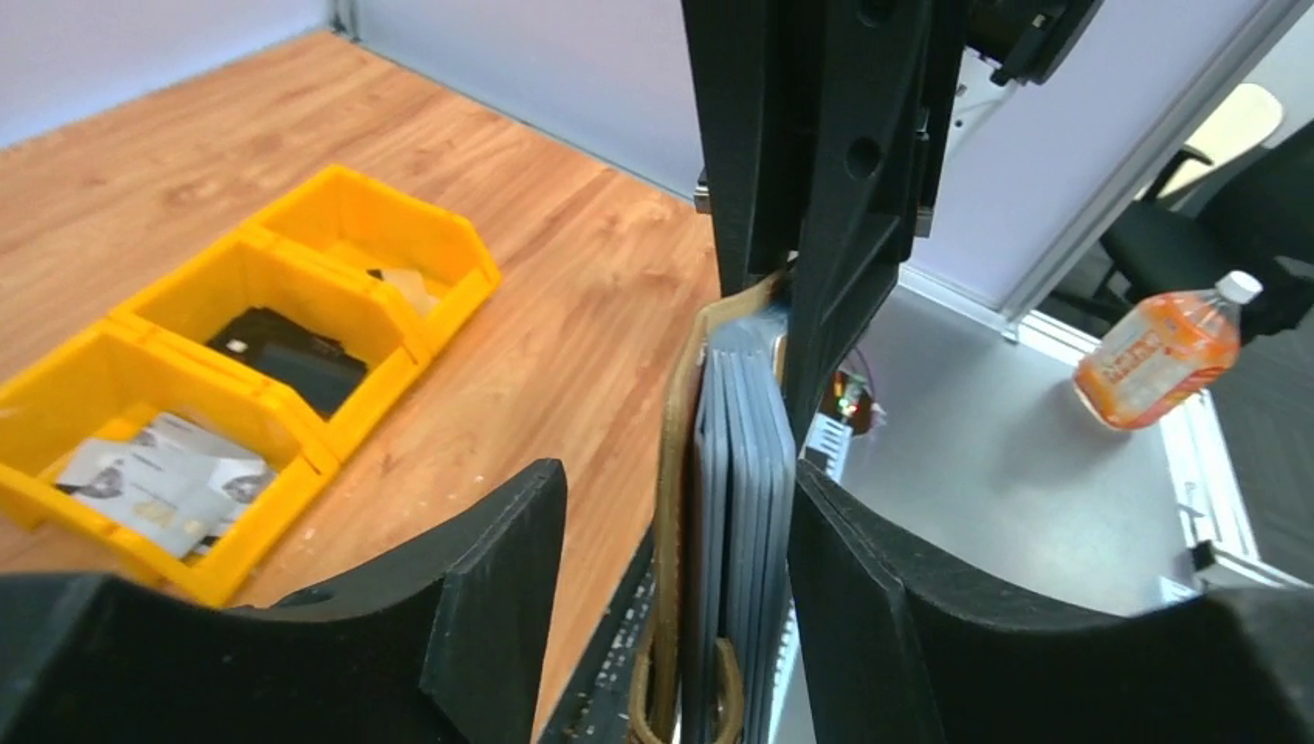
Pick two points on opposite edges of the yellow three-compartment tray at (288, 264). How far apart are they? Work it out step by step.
Physical span: about 18.8 cm
Edge pixels: (146, 290), (345, 460)
Span in pixels = sqrt((345 - 146)^2 + (460 - 290)^2) = 262 px
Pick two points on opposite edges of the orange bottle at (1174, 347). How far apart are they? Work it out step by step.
Physical span: about 10.7 cm
Edge pixels: (1142, 301), (1202, 386)
Span in pixels = sqrt((1202 - 1142)^2 + (386 - 301)^2) = 104 px
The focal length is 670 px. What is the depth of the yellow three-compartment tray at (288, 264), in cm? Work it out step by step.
Distance from the camera = focal length * physical span / span in pixels = 670 * 18.8 / 262 = 48.1 cm
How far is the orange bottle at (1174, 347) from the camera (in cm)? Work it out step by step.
Distance from the camera = focal length * physical span / span in pixels = 670 * 10.7 / 104 = 68.9 cm
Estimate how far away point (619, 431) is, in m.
0.600
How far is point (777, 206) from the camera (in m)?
0.172
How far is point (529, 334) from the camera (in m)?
0.646
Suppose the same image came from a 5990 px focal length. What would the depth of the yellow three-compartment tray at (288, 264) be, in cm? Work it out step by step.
Distance from the camera = focal length * physical span / span in pixels = 5990 * 18.8 / 262 = 429.8 cm
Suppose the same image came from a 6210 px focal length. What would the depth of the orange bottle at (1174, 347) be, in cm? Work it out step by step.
Distance from the camera = focal length * physical span / span in pixels = 6210 * 10.7 / 104 = 638.9 cm
